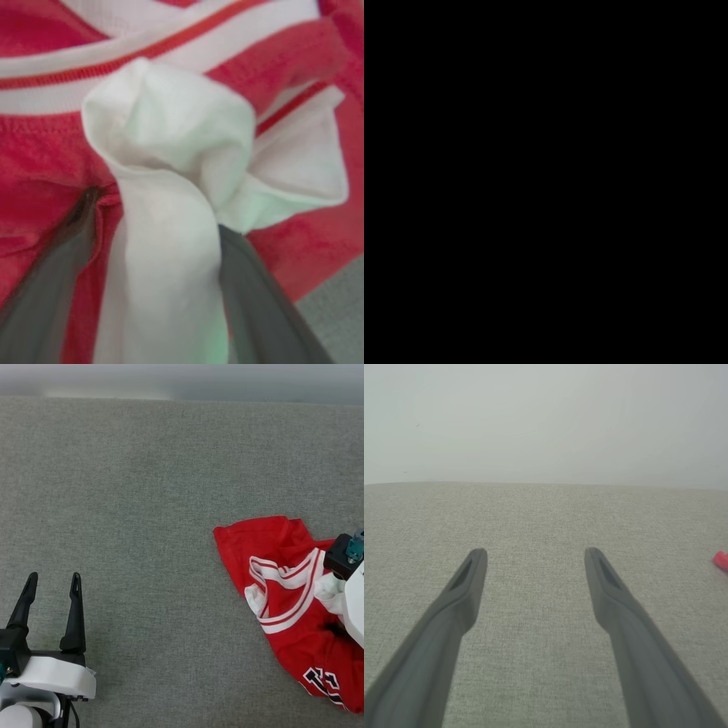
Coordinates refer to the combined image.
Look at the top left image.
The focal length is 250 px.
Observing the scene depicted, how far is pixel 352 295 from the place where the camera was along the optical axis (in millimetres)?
138

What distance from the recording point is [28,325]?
0.054 metres

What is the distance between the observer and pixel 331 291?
135 millimetres

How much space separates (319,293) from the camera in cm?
13.5
